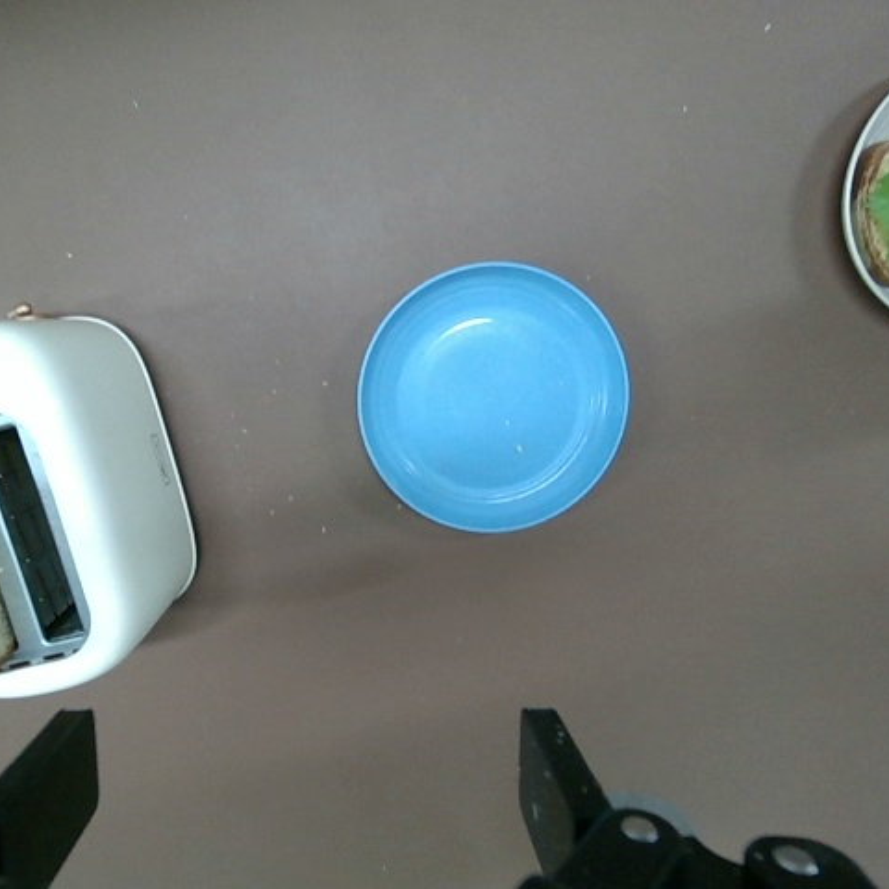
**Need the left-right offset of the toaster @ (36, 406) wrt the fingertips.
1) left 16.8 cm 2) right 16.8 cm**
1

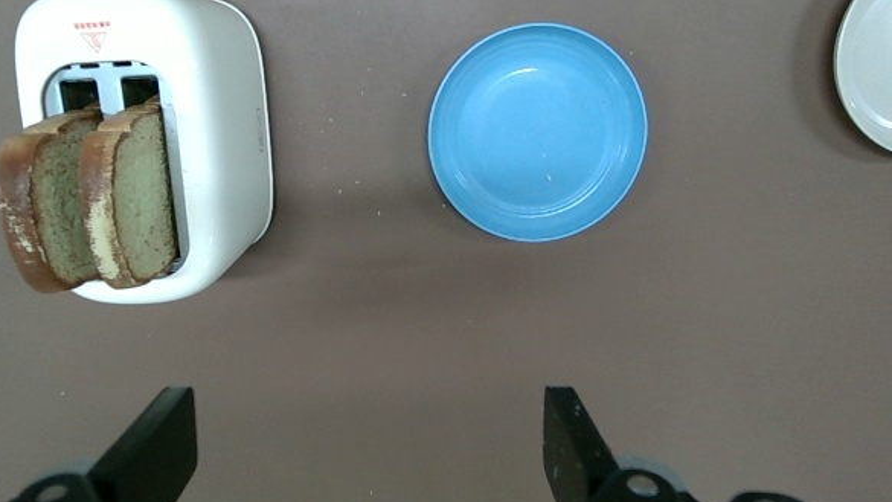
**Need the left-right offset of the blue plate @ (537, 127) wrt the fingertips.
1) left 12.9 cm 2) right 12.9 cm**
2

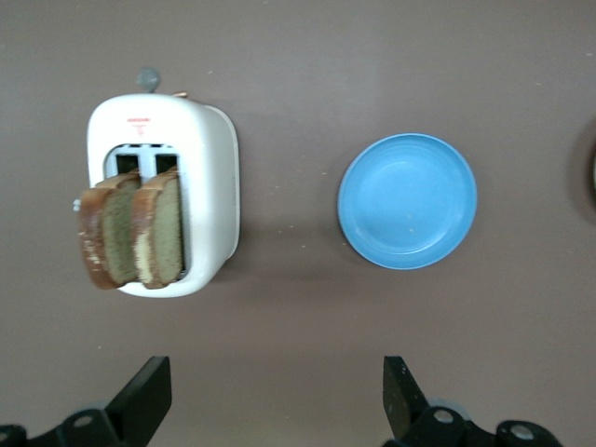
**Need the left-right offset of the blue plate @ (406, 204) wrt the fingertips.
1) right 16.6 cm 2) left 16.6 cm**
1

